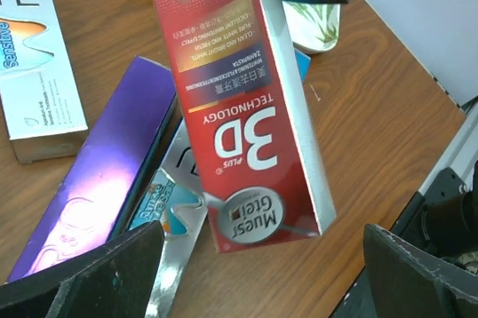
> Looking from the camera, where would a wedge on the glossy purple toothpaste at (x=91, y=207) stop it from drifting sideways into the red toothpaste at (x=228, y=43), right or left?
right
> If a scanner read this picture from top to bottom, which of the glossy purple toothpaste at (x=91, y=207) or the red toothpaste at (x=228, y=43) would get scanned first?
the red toothpaste
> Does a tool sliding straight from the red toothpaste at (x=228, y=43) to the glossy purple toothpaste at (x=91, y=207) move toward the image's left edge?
yes
